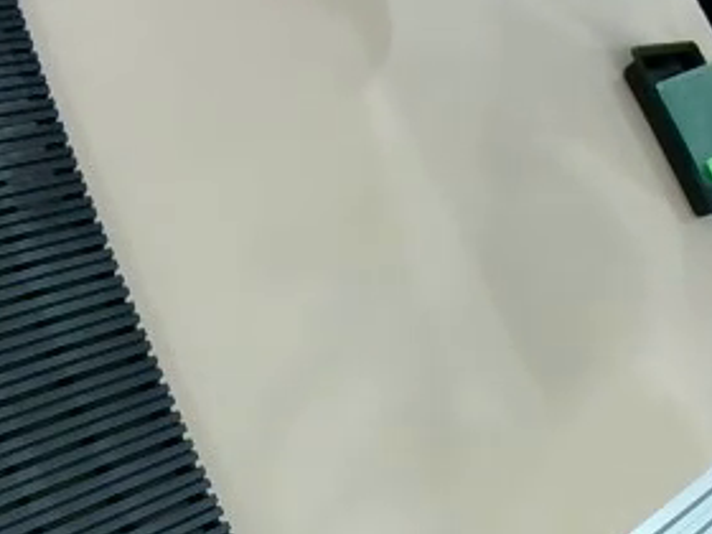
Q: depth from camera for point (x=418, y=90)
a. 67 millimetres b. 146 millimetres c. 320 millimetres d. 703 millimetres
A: d
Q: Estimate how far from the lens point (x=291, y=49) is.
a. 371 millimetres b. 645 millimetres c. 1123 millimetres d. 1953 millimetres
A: b
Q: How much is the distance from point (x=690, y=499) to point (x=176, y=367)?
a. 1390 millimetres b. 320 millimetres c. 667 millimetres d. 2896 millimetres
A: c
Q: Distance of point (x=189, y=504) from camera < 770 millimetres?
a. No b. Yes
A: b
